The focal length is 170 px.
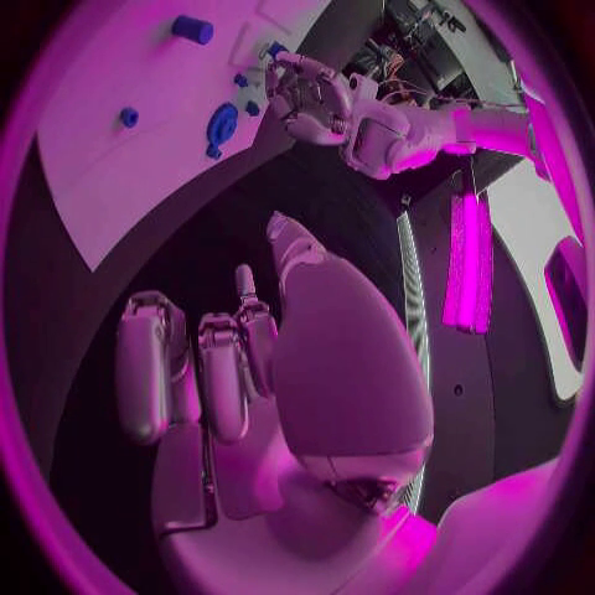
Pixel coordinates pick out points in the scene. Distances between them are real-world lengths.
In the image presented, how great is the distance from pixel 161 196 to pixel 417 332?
6.111 feet

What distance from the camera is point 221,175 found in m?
0.341

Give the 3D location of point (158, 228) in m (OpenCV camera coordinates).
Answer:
(-0.245, -0.099, 0.235)

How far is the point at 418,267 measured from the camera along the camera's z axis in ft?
5.506

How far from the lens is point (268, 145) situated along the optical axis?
459 millimetres

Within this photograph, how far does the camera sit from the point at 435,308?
4.256 feet

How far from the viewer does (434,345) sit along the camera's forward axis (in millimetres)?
1159

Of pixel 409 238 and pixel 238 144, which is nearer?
pixel 238 144

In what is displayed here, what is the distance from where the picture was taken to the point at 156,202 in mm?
187

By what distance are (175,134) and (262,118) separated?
244mm

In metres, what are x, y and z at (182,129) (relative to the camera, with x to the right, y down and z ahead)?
(-0.142, -0.173, 0.145)

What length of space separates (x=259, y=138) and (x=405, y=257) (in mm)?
2210

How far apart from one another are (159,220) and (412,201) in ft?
10.506

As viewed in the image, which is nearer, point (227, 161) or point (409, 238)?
point (227, 161)

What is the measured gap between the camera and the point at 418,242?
1.835 m

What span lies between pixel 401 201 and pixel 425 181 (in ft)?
1.731

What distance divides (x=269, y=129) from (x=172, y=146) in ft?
1.085

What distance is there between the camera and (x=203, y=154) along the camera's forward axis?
22.2 cm

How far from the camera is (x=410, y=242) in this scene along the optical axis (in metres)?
1.935

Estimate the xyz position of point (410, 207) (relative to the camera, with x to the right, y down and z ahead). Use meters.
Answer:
(1.979, -1.199, 2.238)
